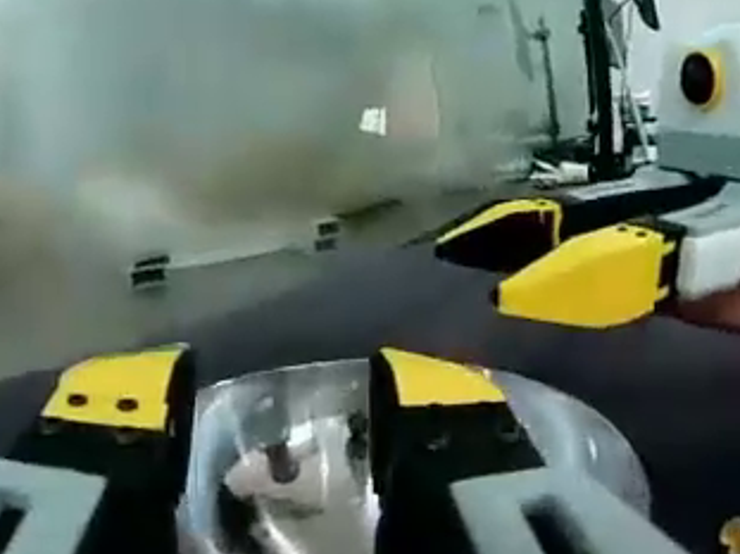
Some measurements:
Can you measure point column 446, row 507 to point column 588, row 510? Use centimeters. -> 2.1 cm.
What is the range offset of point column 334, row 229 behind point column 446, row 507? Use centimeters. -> 78.1 cm.
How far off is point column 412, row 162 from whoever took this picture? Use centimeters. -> 106.1 cm.
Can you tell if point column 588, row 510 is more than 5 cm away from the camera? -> Yes.
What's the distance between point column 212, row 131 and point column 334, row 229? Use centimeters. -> 31.3 cm.
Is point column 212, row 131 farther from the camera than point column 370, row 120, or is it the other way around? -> Point column 370, row 120.
